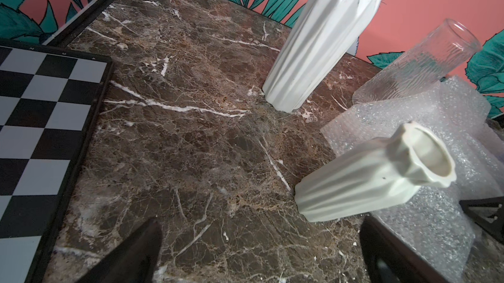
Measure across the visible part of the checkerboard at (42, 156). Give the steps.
Real size ≈ 23.7 cm
Edge pixels: (42, 46), (42, 274)
Size in the image = 274 - 46 = 228 px
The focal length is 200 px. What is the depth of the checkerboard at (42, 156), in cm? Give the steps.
Distance from the camera = focal length × real size / size in the image = 200 × 23.7 / 228 = 20.8 cm
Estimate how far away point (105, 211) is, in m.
0.218
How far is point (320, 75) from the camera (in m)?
0.297
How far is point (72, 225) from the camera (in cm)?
20.4
